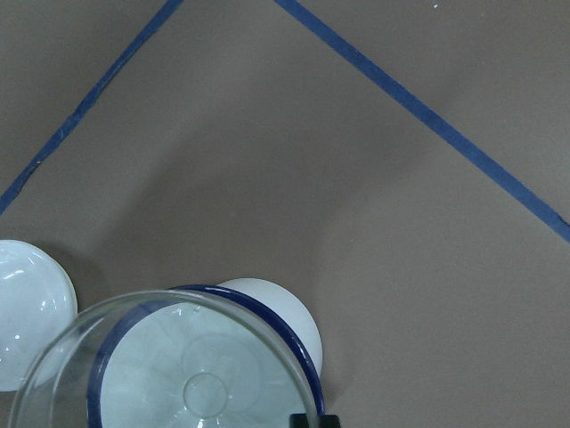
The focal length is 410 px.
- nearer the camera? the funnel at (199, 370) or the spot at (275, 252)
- the funnel at (199, 370)
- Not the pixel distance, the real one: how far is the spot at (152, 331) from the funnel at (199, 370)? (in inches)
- about 1.1 in
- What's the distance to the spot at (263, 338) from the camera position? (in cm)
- about 18.3 cm
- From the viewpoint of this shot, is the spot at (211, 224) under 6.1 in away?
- no
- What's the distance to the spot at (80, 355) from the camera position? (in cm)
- about 20.0 cm
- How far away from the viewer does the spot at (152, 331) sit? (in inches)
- about 7.6 in
